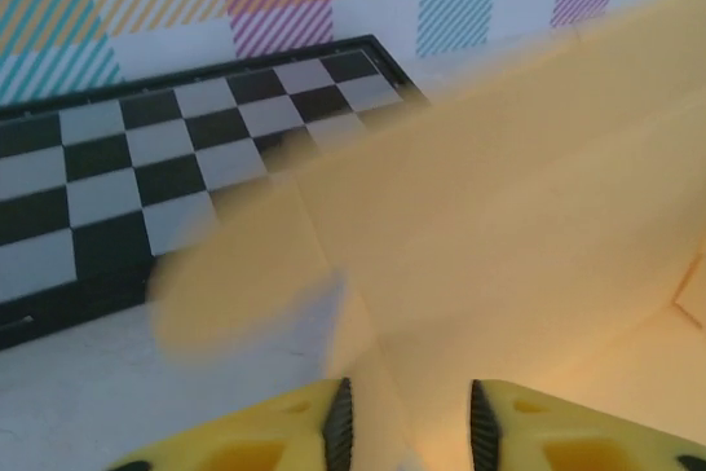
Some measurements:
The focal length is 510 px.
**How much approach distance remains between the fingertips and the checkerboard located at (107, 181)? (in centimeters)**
23.3 cm

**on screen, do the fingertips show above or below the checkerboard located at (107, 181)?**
Below

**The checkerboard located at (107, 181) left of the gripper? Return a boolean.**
True

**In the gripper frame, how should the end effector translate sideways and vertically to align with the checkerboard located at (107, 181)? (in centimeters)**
19.2 cm left; 5.1 cm down

